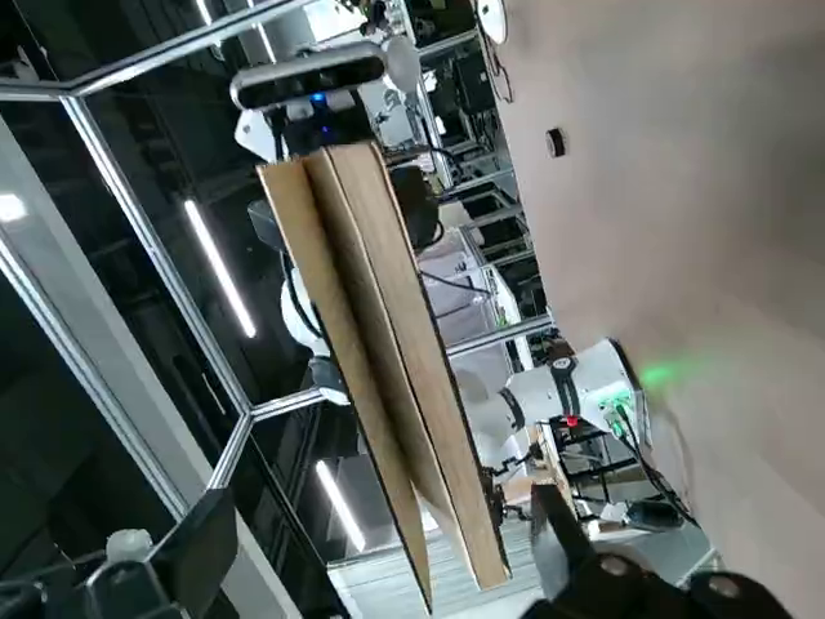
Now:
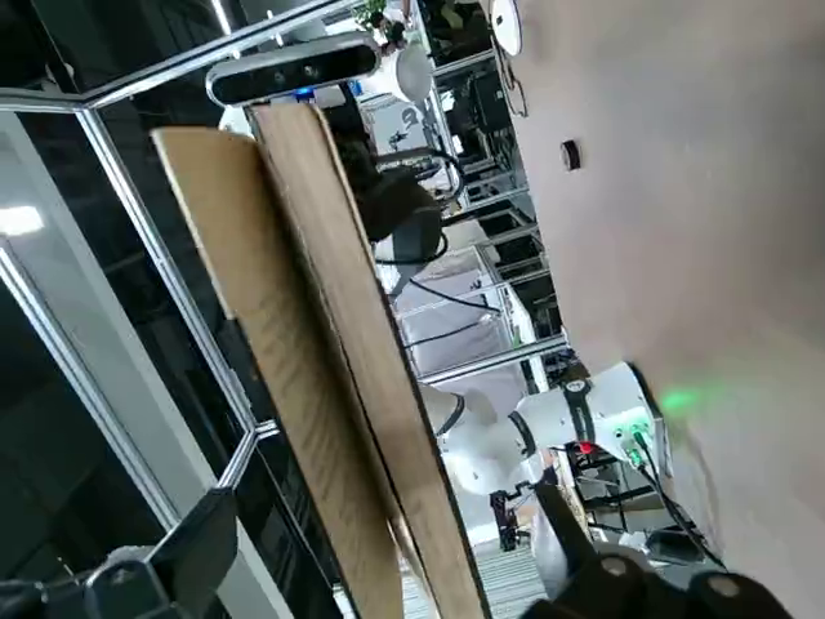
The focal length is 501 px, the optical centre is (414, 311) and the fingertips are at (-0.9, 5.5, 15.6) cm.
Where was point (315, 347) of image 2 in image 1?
[361, 346]
